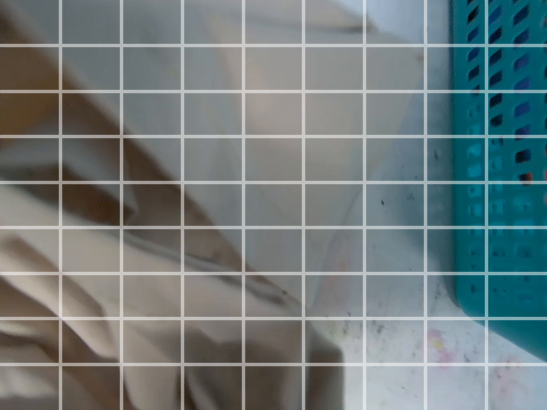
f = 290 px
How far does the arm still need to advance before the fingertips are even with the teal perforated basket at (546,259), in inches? The teal perforated basket at (546,259): 1.8 in.
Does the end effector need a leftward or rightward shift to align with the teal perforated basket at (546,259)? The teal perforated basket at (546,259)? right.
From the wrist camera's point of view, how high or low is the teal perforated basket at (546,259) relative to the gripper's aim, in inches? A correction of 0.8 in up.
